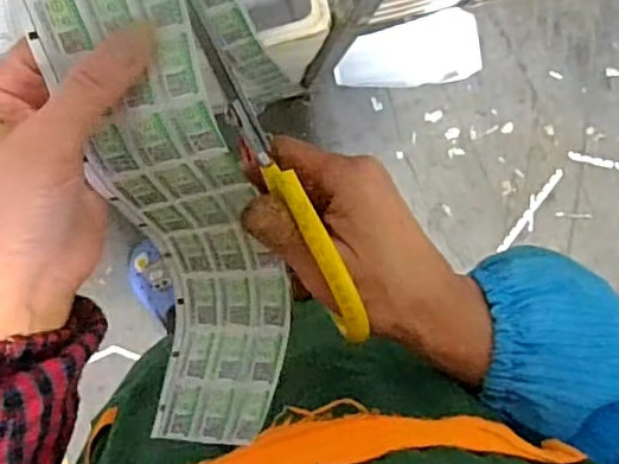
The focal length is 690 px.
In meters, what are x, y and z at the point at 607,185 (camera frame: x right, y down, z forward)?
(0.585, -0.094, 1.436)

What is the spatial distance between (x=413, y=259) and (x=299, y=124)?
1004 millimetres

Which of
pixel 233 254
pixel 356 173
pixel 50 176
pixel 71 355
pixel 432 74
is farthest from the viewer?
pixel 432 74

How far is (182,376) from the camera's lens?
0.36 m

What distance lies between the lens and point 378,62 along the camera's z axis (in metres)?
1.34

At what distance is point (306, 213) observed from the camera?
0.29 metres

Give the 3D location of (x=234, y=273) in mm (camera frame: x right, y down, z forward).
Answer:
(-39, 21, 360)

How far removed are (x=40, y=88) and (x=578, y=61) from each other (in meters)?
1.33

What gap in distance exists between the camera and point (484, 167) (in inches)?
54.64

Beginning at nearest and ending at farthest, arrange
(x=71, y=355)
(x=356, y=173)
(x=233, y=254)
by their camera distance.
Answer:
(x=71, y=355), (x=356, y=173), (x=233, y=254)

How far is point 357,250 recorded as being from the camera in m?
0.32

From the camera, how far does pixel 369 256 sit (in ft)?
1.05

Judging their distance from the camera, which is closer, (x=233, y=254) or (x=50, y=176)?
(x=50, y=176)

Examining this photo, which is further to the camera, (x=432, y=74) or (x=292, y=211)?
(x=432, y=74)

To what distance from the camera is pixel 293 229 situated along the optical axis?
0.972ft

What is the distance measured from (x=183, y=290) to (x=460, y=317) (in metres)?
0.14

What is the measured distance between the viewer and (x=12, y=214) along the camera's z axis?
0.855 feet

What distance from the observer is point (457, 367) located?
34.3 cm

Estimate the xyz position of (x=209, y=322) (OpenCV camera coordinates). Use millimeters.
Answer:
(-53, 47, 366)

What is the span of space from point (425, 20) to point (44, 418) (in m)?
1.23

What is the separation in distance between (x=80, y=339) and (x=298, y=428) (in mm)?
103

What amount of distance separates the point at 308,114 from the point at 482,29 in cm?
39.1

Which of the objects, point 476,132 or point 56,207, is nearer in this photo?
point 56,207
